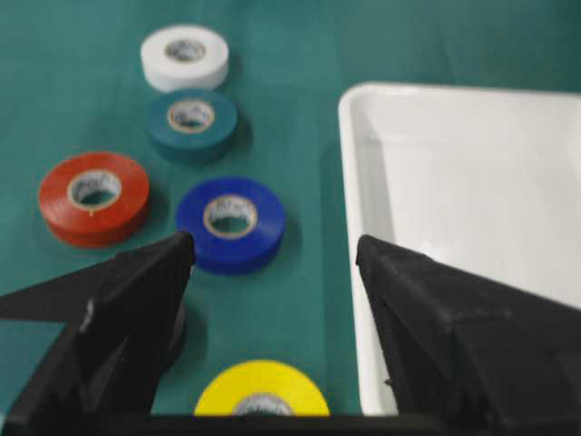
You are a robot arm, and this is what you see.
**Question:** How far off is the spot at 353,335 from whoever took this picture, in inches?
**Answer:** 14.6 in.

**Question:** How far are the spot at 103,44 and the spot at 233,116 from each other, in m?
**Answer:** 0.172 m.

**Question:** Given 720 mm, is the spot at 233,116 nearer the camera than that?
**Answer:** Yes.

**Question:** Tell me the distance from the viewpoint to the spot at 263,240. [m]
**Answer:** 0.393 m.

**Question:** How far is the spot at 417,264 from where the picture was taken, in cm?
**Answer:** 12.0 cm.

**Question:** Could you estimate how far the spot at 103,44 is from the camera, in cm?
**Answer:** 54.8 cm.

